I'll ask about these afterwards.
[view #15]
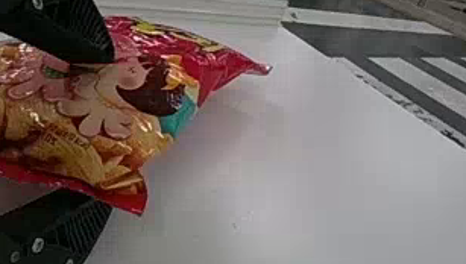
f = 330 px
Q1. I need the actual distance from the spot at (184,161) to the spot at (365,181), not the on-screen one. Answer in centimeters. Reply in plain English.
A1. Around 14.7 cm, point to point.

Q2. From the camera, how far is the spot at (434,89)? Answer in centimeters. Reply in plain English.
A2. About 292.5 cm.

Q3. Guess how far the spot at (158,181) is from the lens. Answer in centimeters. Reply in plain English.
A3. 21.4 cm from the camera.

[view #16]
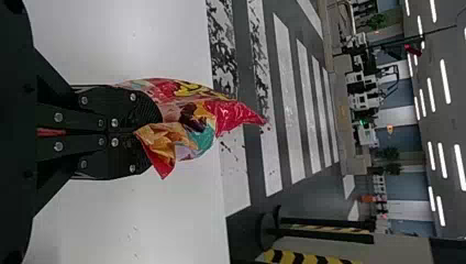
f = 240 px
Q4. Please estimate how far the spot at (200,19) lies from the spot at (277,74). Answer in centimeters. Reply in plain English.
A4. Close to 258.4 cm.

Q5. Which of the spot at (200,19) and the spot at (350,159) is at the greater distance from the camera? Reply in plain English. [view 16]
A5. The spot at (350,159) is further away.

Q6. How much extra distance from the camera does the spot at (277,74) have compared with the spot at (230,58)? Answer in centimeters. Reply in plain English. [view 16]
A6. My estimate is 92.5 cm.

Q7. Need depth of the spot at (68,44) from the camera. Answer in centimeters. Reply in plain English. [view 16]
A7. Maybe 29.1 cm.

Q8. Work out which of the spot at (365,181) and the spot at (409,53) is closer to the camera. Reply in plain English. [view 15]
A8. The nearer one is the spot at (365,181).

